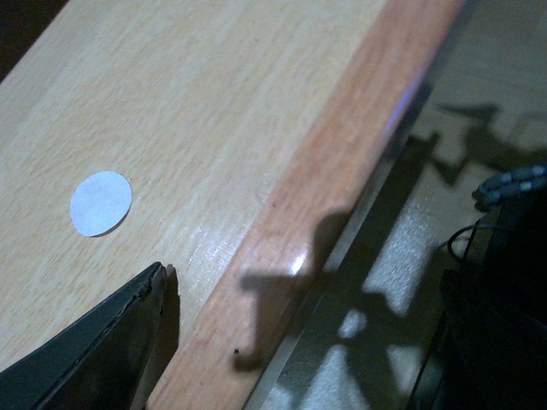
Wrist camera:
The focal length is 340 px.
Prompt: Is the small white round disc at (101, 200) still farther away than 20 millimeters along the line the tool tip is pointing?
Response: yep

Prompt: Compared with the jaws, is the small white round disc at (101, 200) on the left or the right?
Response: Left, that's it.

